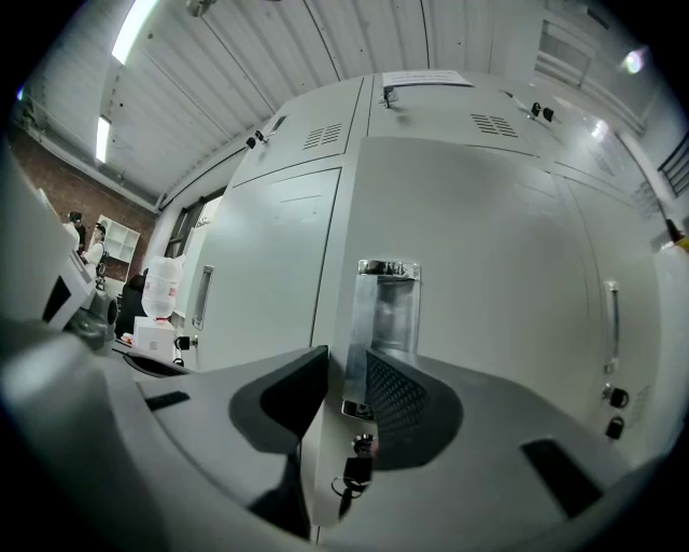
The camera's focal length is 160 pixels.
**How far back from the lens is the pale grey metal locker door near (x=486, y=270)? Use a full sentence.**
In camera coordinates, the pale grey metal locker door near (x=486, y=270) has a depth of 11.0 centimeters.

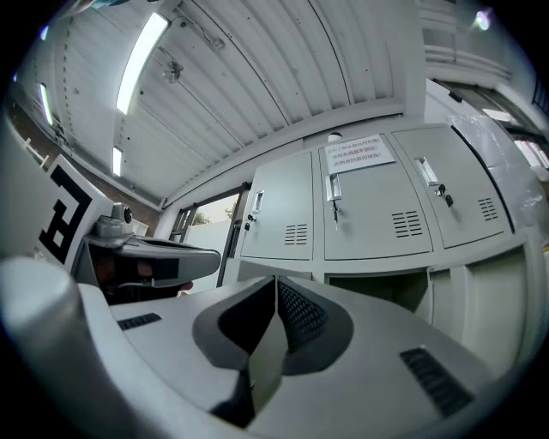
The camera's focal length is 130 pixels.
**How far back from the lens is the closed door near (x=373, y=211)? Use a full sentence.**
In camera coordinates, the closed door near (x=373, y=211) has a depth of 29.3 centimeters.

